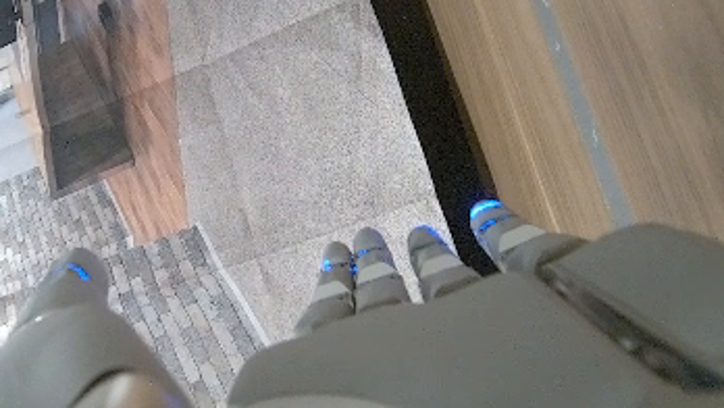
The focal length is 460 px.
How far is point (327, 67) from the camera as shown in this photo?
1.636 feet

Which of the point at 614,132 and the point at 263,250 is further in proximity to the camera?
the point at 263,250

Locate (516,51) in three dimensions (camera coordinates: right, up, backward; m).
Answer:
(0.100, 0.097, -0.347)

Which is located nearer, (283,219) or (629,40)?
(629,40)

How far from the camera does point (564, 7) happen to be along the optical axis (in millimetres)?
267

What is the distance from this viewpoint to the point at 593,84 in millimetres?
265

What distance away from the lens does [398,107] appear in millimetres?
494

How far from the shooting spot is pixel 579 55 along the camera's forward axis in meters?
0.27

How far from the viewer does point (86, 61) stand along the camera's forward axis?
508mm

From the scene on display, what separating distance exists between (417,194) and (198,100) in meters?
0.26

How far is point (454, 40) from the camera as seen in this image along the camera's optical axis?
477 mm

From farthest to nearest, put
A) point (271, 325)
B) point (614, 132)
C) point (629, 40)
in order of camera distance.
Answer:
1. point (271, 325)
2. point (614, 132)
3. point (629, 40)

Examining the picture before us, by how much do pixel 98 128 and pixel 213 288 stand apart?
230 millimetres

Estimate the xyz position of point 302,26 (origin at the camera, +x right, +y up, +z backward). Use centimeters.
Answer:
(-6.8, 18.1, -50.3)

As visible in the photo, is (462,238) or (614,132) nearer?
(614,132)

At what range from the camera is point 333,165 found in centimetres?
49.2

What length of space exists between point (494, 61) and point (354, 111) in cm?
15.1

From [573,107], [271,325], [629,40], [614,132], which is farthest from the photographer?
[271,325]

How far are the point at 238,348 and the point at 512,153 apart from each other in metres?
0.32

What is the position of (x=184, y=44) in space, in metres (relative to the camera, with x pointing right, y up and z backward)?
(-0.209, 0.173, -0.505)

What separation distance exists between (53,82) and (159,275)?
26.9 centimetres

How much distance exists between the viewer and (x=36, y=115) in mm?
505

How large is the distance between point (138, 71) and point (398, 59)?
305 mm
